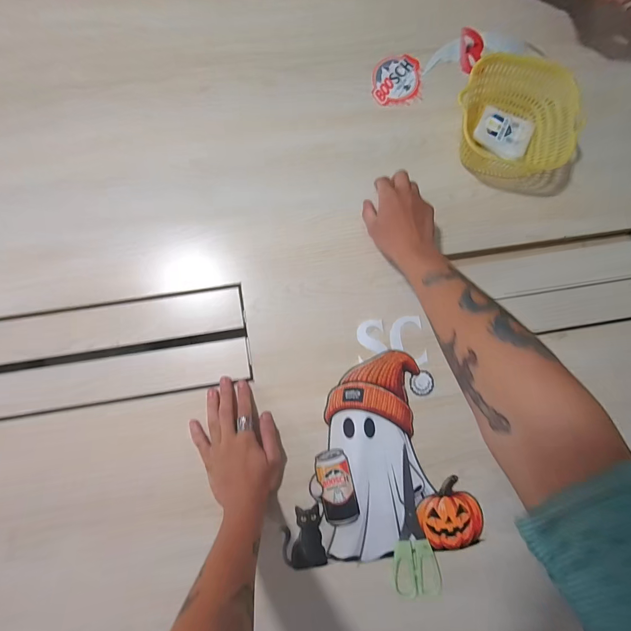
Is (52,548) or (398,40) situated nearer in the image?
(52,548)

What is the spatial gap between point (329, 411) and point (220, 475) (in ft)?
0.559

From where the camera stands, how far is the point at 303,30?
1.986 ft

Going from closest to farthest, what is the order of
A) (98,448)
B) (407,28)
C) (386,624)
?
(386,624) → (98,448) → (407,28)

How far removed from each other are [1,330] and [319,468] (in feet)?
1.671

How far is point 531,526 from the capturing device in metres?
0.218

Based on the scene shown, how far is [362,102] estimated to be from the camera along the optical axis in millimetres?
536

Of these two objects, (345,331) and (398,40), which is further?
(398,40)

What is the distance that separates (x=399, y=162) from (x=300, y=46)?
0.305 m

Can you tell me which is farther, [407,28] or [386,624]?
[407,28]

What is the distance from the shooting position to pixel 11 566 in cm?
46.9

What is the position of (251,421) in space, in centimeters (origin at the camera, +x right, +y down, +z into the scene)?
(-8.9, 14.7, 45.4)

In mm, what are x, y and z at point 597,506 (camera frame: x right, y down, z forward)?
(163, 110, 190)

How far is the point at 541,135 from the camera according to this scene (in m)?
0.516

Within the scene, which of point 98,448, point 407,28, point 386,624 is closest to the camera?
point 386,624

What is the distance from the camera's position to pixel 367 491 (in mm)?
475

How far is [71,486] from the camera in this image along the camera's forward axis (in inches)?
19.31

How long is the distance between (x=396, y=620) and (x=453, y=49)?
878 millimetres

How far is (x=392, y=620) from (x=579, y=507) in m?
0.405

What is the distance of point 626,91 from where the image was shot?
575 mm

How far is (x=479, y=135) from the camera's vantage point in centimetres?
52.3

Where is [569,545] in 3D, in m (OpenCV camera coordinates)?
(0.151, 0.136, 0.195)

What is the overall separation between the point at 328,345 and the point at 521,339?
0.898ft
